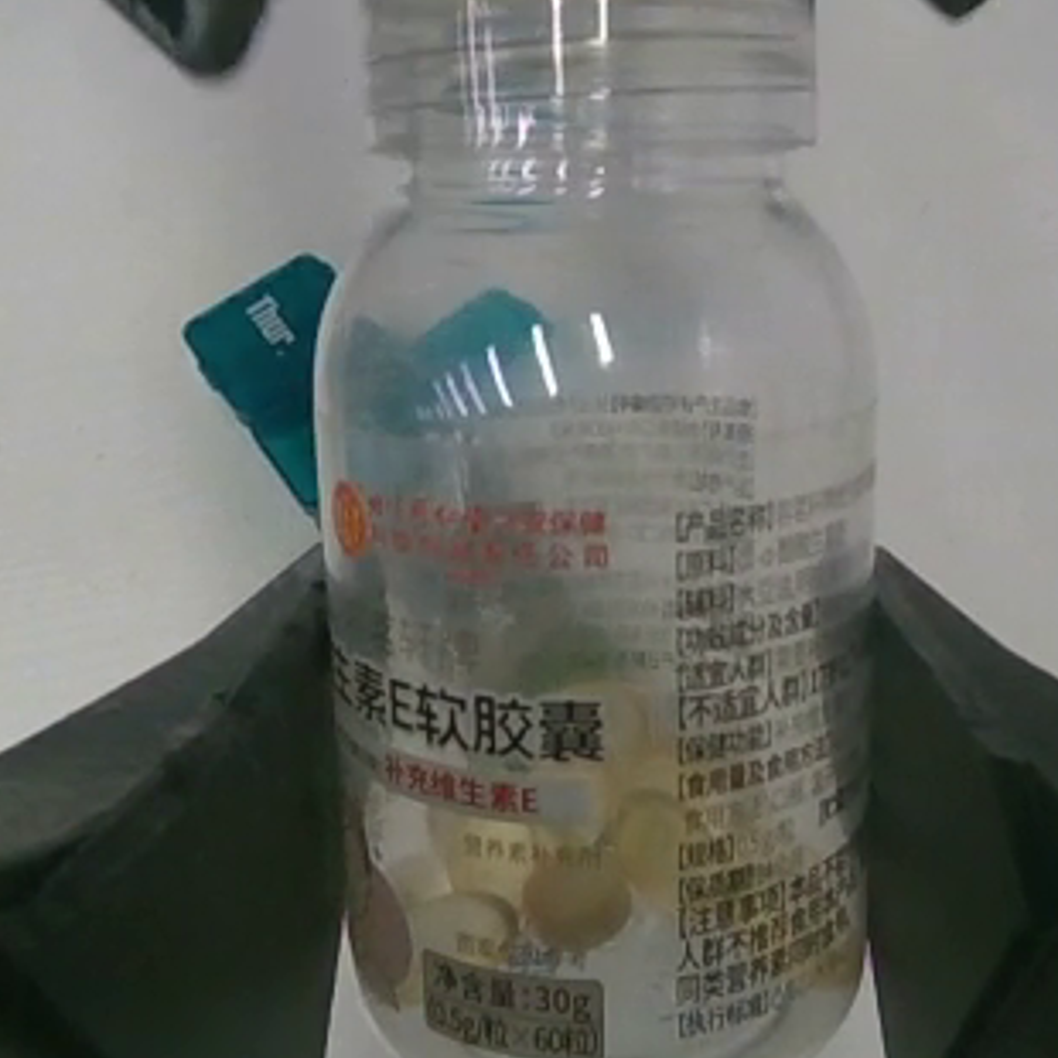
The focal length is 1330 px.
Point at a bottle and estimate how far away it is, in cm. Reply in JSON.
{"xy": [598, 363], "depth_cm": 10.0}
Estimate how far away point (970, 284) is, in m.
0.376
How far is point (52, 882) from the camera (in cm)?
6.3
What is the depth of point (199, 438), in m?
0.335
